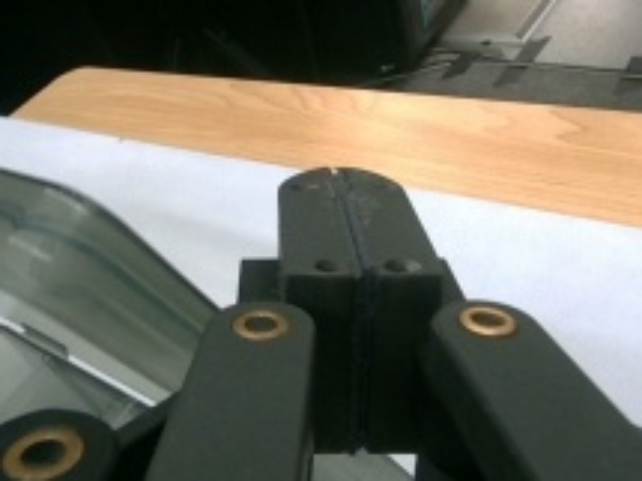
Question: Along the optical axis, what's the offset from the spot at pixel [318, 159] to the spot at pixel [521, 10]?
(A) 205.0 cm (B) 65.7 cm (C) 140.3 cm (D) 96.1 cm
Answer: C

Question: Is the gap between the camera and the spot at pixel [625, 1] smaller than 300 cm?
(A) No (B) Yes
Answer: B

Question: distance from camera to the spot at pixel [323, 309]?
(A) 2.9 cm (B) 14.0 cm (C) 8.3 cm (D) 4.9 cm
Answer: C

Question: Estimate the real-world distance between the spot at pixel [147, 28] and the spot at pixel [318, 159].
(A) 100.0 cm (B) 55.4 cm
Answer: A

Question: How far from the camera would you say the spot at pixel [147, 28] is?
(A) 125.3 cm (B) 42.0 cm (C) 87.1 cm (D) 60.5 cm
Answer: A

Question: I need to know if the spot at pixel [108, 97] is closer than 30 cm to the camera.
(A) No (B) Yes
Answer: A

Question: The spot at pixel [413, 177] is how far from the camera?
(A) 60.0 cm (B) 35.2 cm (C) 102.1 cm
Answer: B

